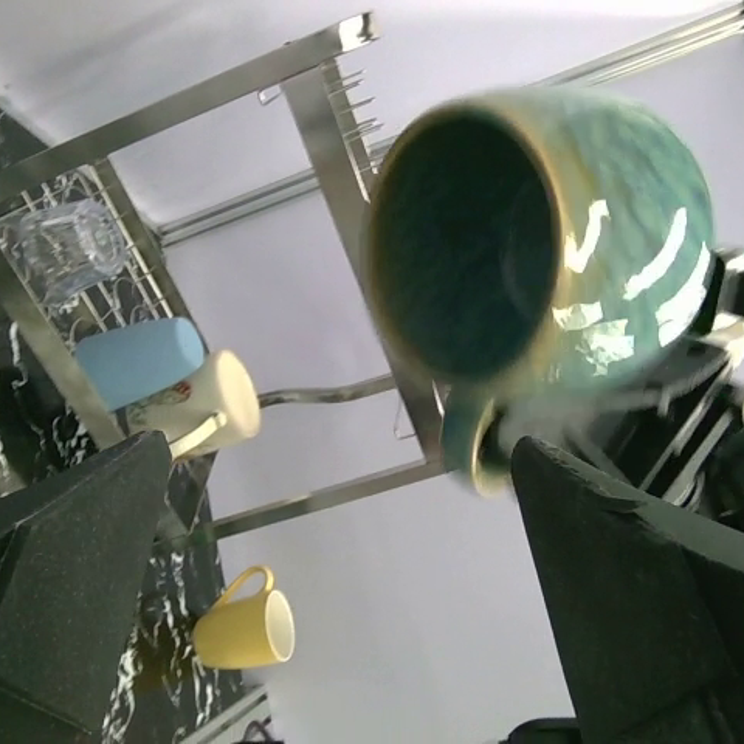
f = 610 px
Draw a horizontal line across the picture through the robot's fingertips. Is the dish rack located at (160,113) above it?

Yes.

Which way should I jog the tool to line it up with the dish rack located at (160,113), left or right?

left

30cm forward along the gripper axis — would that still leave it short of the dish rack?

Yes.

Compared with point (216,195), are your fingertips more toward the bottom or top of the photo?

Bottom.

